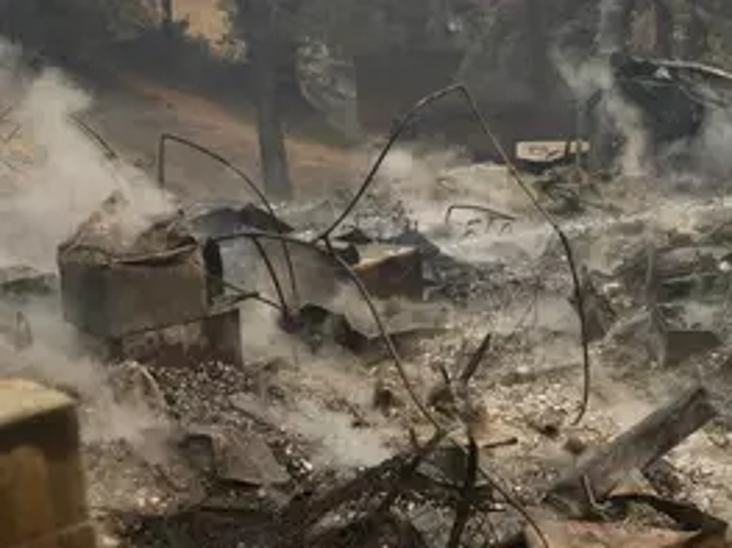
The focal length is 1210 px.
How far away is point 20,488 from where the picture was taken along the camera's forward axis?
7.97 ft

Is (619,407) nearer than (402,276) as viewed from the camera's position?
Yes

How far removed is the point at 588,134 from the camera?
2024cm

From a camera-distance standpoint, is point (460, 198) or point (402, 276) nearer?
point (402, 276)

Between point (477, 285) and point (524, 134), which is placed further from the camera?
point (524, 134)

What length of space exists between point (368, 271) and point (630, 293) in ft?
9.06

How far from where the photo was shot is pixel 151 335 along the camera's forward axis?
27.5 ft

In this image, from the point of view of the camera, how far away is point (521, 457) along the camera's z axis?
27.2 ft

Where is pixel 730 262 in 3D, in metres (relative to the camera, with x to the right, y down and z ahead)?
(3.78, -0.12, 12.19)

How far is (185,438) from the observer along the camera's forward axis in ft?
24.1

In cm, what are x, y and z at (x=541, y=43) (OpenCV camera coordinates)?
(493, -651, 3370)

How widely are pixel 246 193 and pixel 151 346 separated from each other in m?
21.4

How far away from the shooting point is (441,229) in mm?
16031

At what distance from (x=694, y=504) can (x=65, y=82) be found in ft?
89.7

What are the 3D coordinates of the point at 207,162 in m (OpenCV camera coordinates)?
(-3.71, -2.67, 29.84)

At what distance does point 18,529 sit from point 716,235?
1167 cm

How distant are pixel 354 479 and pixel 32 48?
93.9ft

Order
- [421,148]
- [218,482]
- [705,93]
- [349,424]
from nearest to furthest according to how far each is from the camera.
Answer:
1. [218,482]
2. [349,424]
3. [705,93]
4. [421,148]

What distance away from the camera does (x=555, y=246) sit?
14252 mm

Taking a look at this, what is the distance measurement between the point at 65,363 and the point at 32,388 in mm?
5676

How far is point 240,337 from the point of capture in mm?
9161

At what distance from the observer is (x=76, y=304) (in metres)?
8.42

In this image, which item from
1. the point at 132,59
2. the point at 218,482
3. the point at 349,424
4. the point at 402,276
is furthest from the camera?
the point at 132,59
